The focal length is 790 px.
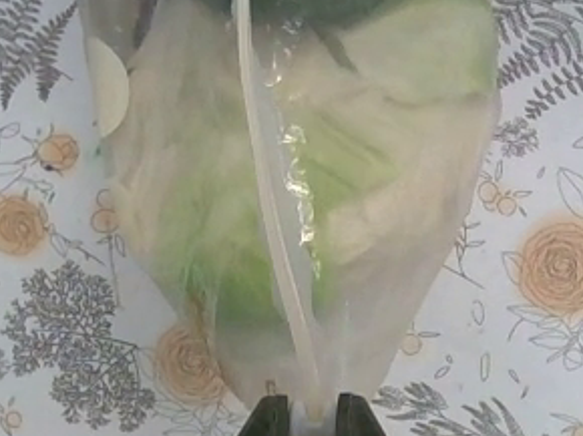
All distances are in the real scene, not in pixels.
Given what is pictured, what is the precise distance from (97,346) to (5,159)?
97 millimetres

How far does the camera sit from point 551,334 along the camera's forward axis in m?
0.35

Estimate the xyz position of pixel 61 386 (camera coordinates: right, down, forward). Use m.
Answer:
(-0.107, 0.079, 0.365)

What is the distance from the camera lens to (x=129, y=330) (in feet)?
1.20

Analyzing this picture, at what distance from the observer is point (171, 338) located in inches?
14.28

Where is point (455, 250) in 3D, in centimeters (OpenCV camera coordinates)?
(7.4, 1.5, 35.6)

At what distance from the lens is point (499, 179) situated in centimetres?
35.8

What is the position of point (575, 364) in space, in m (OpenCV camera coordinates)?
(0.128, 0.066, 0.346)

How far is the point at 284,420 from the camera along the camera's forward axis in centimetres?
13.1

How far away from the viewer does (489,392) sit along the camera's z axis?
1.142 feet

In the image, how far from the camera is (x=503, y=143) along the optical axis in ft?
1.18

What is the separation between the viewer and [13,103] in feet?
1.25

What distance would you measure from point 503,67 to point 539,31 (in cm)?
2.3

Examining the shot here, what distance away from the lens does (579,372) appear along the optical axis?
0.34 m
